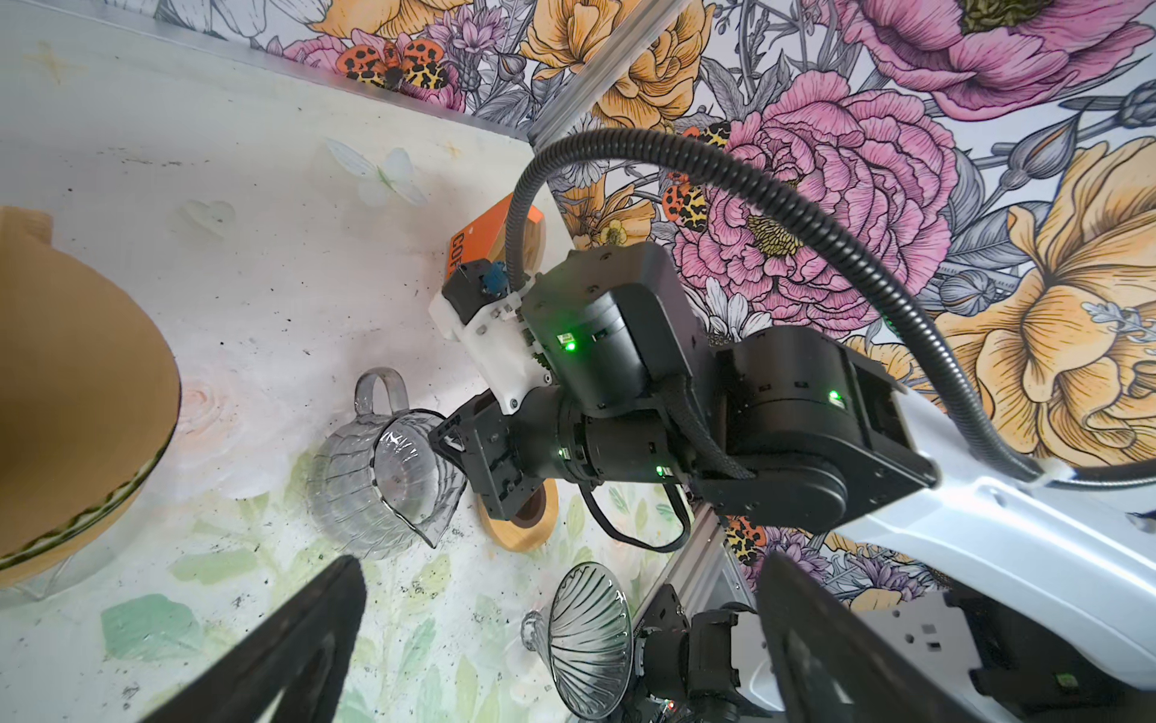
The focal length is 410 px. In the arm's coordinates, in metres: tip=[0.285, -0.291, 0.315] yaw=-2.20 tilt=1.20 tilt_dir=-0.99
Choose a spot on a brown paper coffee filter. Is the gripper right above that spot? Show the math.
Brown paper coffee filter: pixel (90, 382)
Going straight down, the gripper lands at: (257, 625)
Offset right in the image ≈ -0.105 m
Offset up in the image ≈ 0.055 m
Image right, in the arm's axes = (cos(yaw), sin(yaw)) = (cos(-2.20), sin(-2.20)) = (-0.589, -0.808)
Image up, in the arm's axes = (-sin(yaw), cos(yaw)) = (0.808, -0.589)
Move = offset right · image right + offset up · image up = -0.105 · (-0.589, -0.808) + 0.055 · (0.808, -0.589) = (0.106, 0.052) m
Goal = tip + move = (0.285, -0.291) + (0.106, 0.052) = (0.391, -0.239) m
Distance to move = √(0.106² + 0.052²) = 0.118 m
Lined up (within 0.02 m)? 0.118 ≥ 0.02, so no
